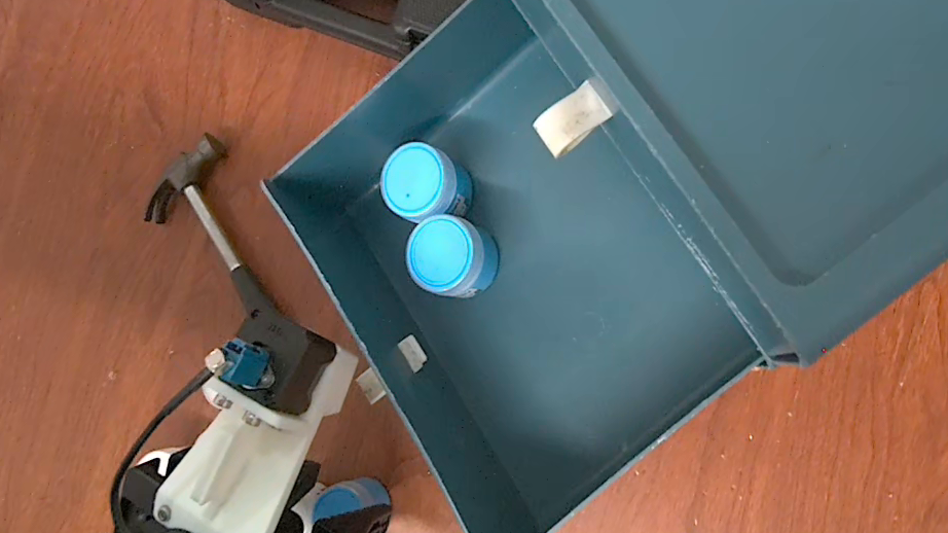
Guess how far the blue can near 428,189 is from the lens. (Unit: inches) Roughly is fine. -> 13 in.
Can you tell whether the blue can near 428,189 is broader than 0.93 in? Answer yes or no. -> Yes.
